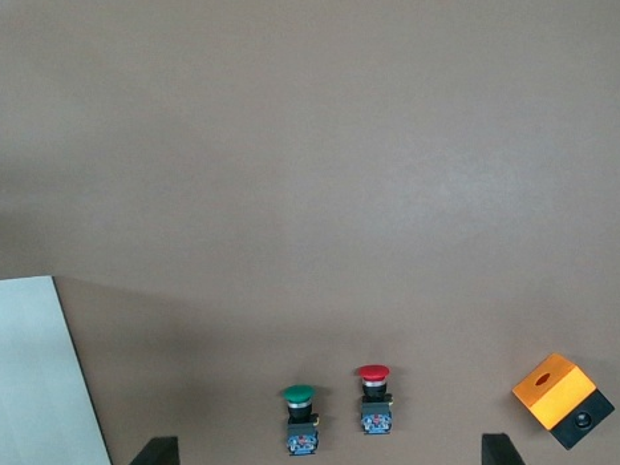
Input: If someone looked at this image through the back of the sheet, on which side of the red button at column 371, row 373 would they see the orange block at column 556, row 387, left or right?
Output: left
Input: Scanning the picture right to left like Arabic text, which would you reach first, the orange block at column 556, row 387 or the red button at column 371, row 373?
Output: the orange block
